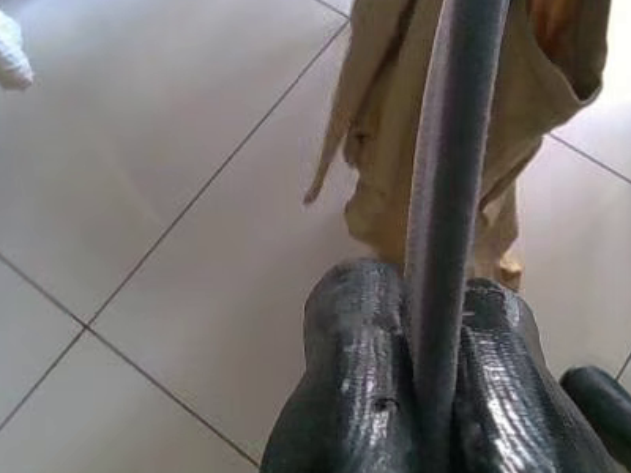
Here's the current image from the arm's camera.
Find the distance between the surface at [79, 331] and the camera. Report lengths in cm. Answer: Somewhere near 80.8 cm.
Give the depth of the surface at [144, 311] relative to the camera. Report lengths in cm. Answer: Its depth is about 81.9 cm.
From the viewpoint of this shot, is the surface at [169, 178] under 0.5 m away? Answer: No
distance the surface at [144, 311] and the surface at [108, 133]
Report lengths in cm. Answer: About 26.0 cm.
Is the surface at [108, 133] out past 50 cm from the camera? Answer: Yes
